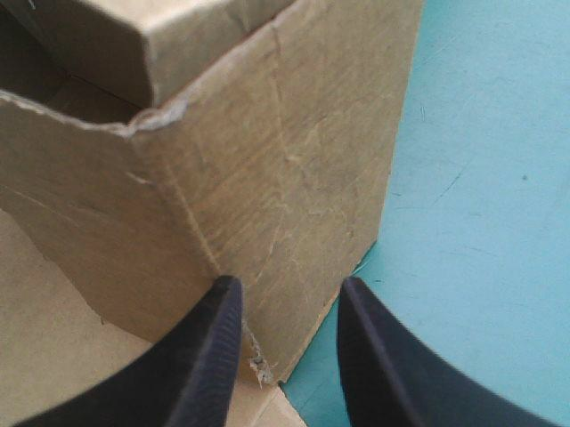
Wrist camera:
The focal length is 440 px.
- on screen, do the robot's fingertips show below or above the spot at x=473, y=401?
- above
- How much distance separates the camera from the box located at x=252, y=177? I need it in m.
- 0.111 meters
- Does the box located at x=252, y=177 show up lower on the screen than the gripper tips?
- no
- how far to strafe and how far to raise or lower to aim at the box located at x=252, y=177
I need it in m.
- 0.009 meters left, 0.038 meters up
